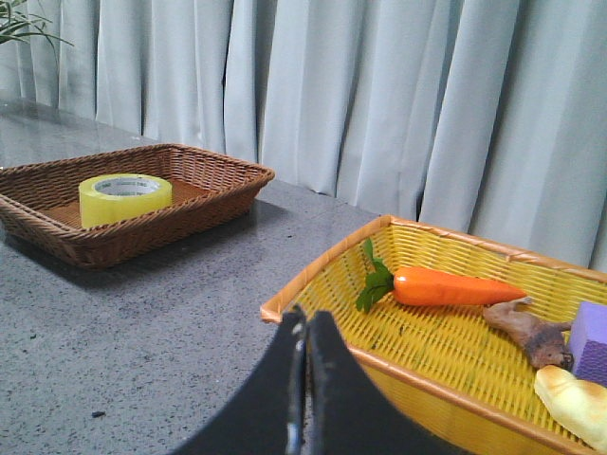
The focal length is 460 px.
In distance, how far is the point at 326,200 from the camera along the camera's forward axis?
813mm

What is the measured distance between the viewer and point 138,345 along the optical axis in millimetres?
409

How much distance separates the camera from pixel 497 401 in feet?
1.253

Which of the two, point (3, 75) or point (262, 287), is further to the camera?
point (3, 75)

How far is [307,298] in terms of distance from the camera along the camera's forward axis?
16.16 inches

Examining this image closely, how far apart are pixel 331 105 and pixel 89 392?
576 mm

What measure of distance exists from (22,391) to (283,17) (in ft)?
2.179

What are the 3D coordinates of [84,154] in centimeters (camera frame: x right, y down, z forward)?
(-43.7, -12.5, 92.0)

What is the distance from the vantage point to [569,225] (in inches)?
24.37

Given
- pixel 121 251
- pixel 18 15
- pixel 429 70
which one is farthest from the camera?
pixel 18 15

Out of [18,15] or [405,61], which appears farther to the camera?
[18,15]

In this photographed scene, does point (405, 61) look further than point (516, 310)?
Yes

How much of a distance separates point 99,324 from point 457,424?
317 millimetres

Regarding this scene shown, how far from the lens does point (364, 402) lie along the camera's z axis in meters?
0.073

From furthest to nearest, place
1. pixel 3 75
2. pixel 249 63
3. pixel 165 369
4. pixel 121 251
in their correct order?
pixel 3 75 > pixel 249 63 > pixel 121 251 > pixel 165 369

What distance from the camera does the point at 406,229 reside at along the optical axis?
571 millimetres

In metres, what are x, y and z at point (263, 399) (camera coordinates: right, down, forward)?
(-0.007, 0.029, 0.075)

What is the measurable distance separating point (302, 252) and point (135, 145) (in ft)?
1.922

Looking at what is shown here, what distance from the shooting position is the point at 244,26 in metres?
0.830

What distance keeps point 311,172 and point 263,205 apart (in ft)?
0.434

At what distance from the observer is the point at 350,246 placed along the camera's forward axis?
19.46 inches

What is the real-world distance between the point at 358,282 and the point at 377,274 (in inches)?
1.06

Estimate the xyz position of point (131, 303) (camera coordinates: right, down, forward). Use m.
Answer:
(-0.175, 0.086, 0.465)
